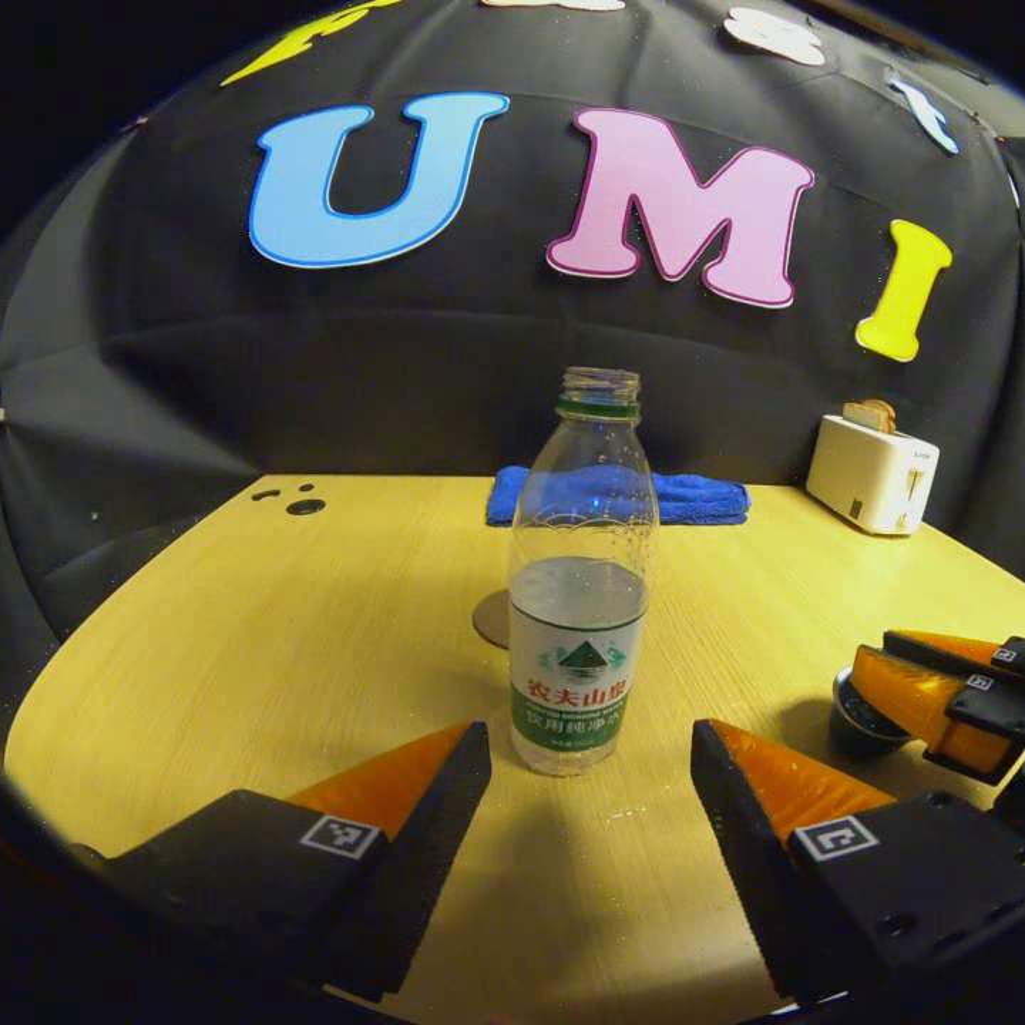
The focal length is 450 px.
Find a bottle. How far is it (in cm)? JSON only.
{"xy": [584, 524], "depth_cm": 16.4}
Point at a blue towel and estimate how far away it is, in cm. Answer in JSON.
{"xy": [698, 500], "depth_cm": 57.0}
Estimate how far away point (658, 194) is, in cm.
42.9
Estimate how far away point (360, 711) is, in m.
0.246
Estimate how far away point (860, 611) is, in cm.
39.5
